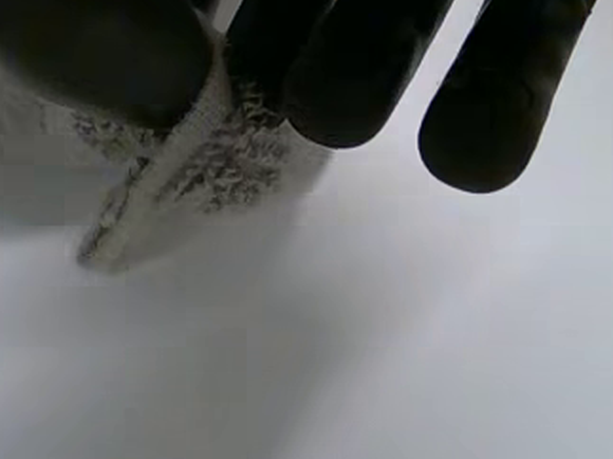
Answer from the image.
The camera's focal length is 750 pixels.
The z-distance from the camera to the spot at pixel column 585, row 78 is 42.1 cm.
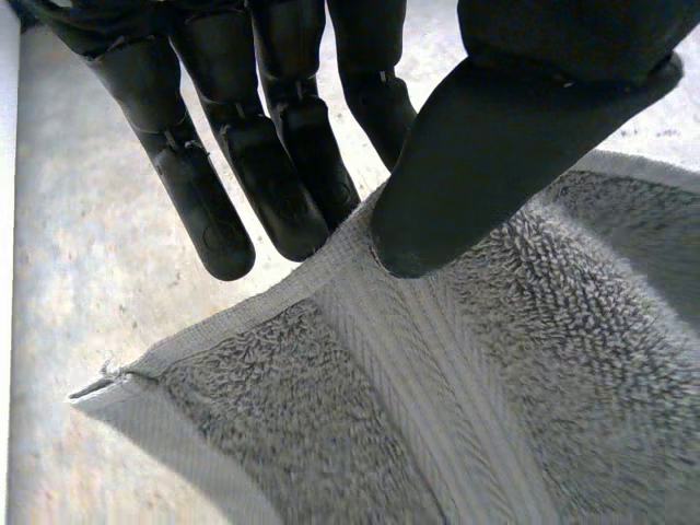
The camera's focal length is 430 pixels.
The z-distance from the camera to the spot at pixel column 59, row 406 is 53.6 cm.
